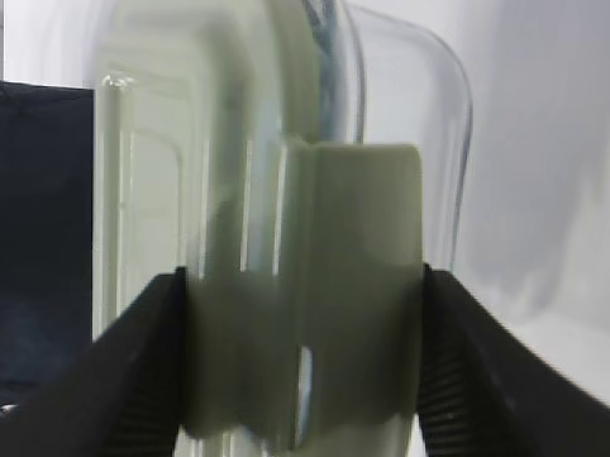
The spot at (509, 55) and the lunch box at (263, 213): which of them is farther from the lens? Answer in JSON. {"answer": "spot at (509, 55)"}
The spot at (365, 320) and the spot at (582, 244): how much farther off is the second one (mm)? Answer in JSON. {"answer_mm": 71}
Please estimate how far the lunch box at (263, 213) lies from the spot at (500, 172). (in mm) Answer in JSON. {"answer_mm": 119}
